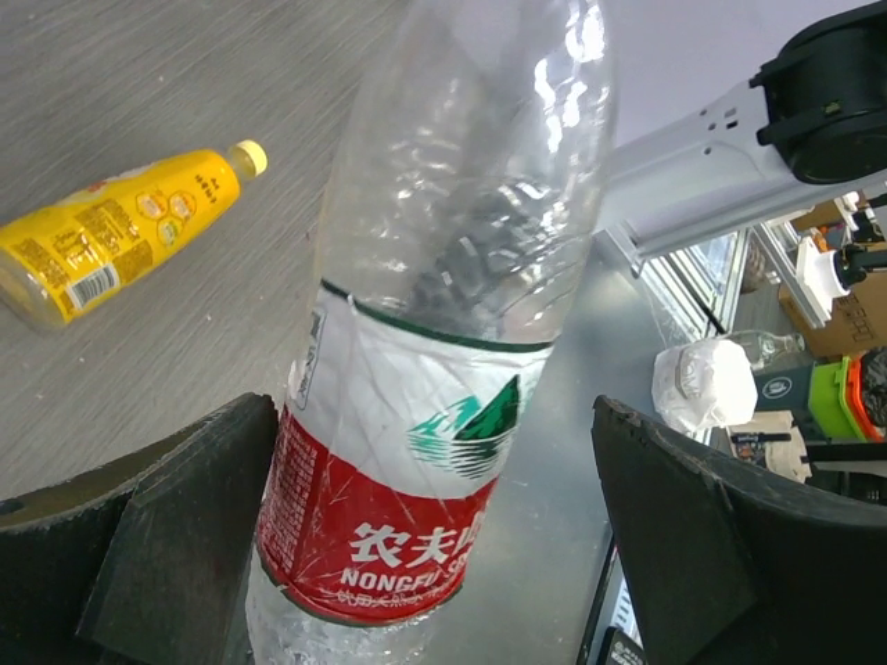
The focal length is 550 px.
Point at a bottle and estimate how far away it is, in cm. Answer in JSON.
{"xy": [463, 197], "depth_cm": 9.8}
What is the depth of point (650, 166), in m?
0.437
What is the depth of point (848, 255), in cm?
125.4
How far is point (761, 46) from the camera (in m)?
0.623
